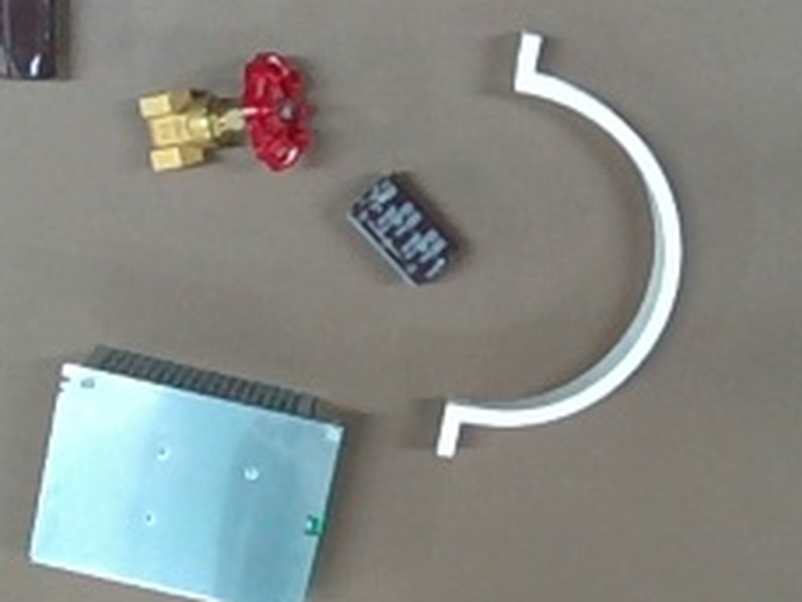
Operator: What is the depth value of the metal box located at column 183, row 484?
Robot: About 0.622 metres from the camera.
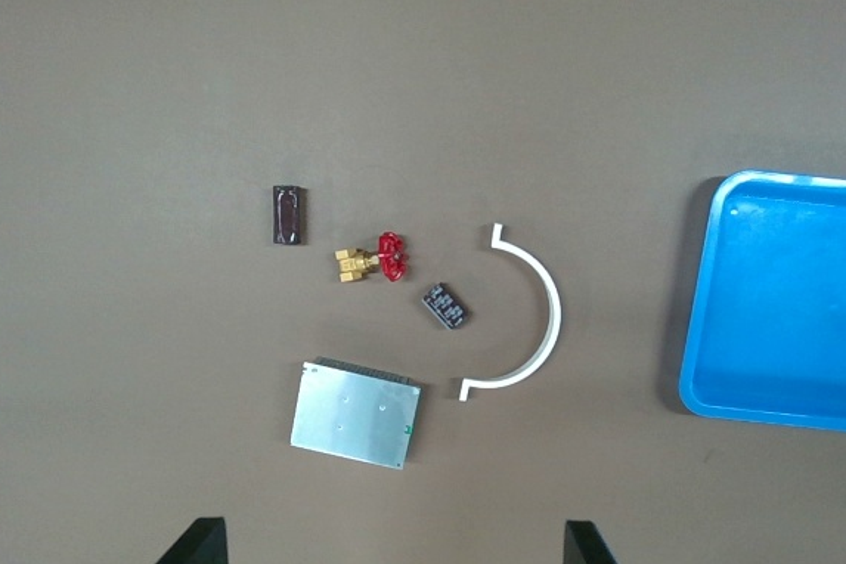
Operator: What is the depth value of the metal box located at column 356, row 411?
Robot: About 0.632 metres from the camera.
